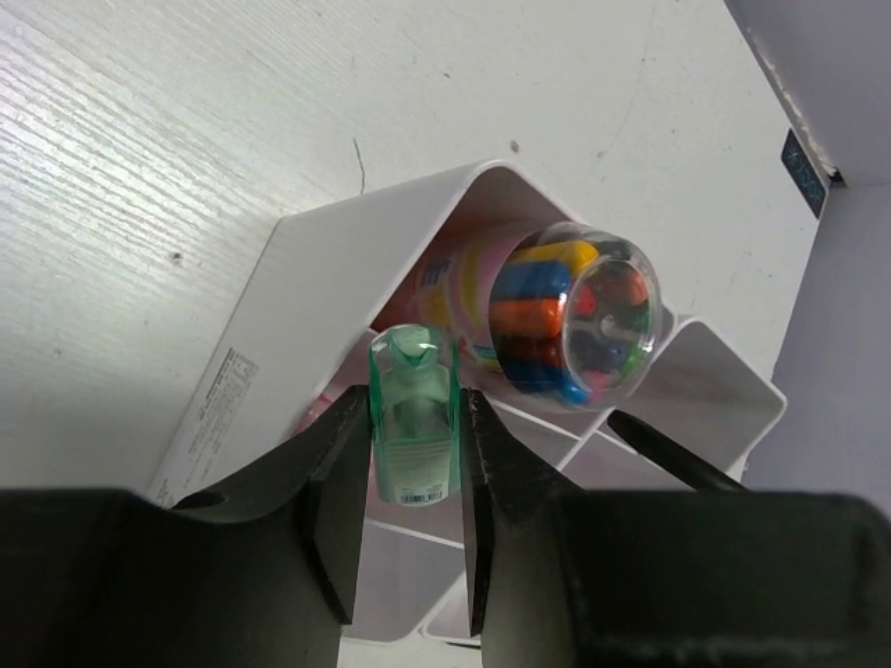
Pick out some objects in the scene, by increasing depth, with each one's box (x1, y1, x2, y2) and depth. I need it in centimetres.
- clear plastic jar: [377, 223, 663, 411]; 11.9 cm
- white plastic organizer: [150, 161, 785, 643]; 16.5 cm
- black pen: [607, 409, 748, 491]; 20.6 cm

